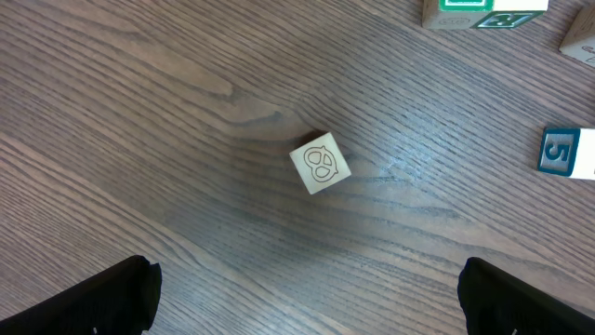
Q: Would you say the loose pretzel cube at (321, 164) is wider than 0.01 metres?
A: Yes.
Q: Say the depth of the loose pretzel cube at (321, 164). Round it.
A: It's 19 centimetres away.
